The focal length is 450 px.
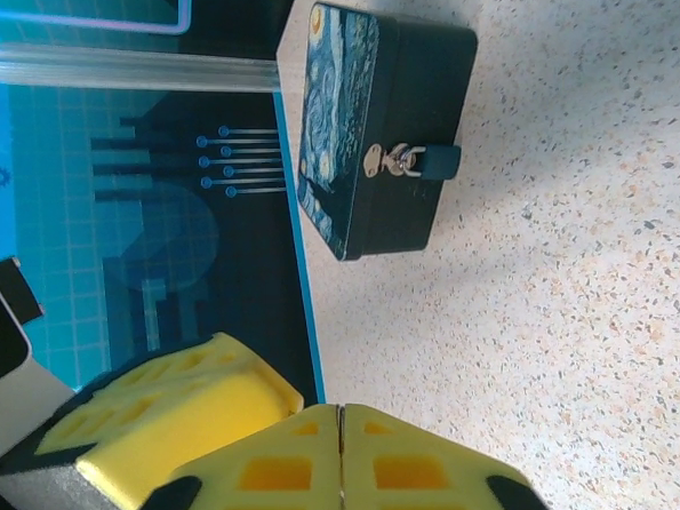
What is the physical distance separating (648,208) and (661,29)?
0.07m

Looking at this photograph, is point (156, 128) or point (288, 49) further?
point (156, 128)

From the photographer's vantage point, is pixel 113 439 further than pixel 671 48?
No

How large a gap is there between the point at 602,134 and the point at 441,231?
0.478 ft

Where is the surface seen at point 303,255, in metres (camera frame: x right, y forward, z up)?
(-0.061, 0.748, -0.001)

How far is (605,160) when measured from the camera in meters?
0.22

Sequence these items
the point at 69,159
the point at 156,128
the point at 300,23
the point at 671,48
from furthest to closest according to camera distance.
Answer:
the point at 156,128, the point at 69,159, the point at 300,23, the point at 671,48

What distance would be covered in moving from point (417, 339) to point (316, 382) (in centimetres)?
37.7

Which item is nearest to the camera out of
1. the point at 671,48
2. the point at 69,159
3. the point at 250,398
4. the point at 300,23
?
the point at 250,398

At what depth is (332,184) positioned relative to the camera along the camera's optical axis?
0.35m

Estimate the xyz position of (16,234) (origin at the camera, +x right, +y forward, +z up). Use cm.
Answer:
(-47.3, 64.3, 2.9)

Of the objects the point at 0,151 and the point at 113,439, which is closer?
the point at 113,439

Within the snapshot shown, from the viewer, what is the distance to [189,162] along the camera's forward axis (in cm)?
75.1

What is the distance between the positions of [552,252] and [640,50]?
0.10 meters

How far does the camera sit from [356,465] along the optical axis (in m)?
0.07

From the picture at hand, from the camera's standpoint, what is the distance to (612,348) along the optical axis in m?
0.22

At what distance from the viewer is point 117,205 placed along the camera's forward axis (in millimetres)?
698

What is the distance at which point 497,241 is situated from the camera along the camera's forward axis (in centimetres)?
29.1

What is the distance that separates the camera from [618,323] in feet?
0.71

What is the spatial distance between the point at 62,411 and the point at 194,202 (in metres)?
0.65

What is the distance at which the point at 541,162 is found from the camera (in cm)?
25.2

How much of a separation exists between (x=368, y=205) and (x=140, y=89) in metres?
0.60

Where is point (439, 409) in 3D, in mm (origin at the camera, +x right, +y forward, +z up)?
(83, 372, -129)
